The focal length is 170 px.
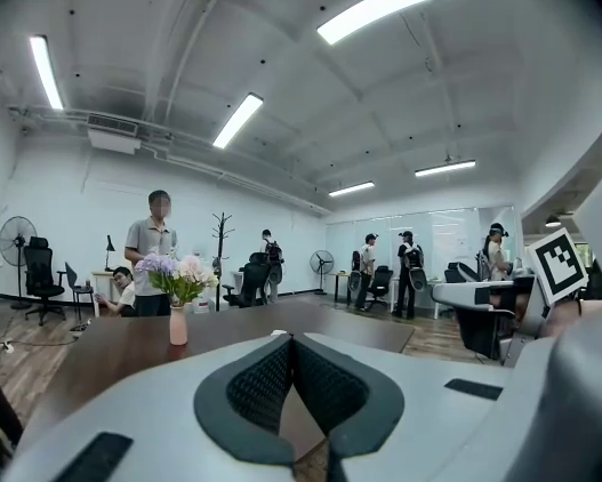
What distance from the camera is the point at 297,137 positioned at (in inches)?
133.83

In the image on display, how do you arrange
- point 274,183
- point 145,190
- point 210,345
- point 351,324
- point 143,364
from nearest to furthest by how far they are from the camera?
point 143,364, point 210,345, point 351,324, point 145,190, point 274,183

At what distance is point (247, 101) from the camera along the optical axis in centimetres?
156.3

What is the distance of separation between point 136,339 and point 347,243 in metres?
5.140

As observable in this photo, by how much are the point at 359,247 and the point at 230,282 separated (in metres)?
3.564

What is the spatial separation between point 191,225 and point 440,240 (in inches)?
212.79

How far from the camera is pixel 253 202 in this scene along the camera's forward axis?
402.0cm

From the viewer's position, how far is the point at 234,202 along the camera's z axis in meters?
3.677

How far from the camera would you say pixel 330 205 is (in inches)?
225.65

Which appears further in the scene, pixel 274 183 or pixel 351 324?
pixel 274 183

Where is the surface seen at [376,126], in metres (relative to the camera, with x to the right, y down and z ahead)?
(1.459, -2.195, 2.868)

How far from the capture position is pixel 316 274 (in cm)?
540.2

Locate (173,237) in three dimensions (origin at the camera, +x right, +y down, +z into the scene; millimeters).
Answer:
(-1151, -47, 1328)

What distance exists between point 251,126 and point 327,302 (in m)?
4.216

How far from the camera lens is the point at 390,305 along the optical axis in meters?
3.657

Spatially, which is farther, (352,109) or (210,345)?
(352,109)

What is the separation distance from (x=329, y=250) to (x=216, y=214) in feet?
11.656

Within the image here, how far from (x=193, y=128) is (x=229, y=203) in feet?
5.570

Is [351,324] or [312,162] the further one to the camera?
[312,162]

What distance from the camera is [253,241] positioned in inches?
155.07

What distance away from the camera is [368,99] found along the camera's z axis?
2.367 metres

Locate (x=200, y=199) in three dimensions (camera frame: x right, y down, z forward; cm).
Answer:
(-200.6, -86.1, 310.9)

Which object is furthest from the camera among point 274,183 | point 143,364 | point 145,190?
point 274,183
